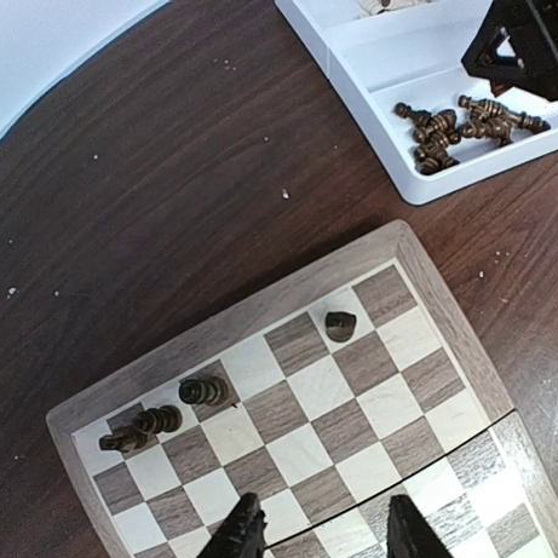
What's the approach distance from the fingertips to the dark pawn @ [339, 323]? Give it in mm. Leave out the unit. 122
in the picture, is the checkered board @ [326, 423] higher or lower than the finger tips higher
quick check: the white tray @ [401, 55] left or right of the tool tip right
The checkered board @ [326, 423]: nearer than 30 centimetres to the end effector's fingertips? yes
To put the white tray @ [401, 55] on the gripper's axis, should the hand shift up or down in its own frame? up
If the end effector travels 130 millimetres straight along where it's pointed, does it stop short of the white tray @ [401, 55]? yes
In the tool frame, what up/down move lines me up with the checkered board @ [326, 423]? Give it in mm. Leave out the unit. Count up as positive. -74
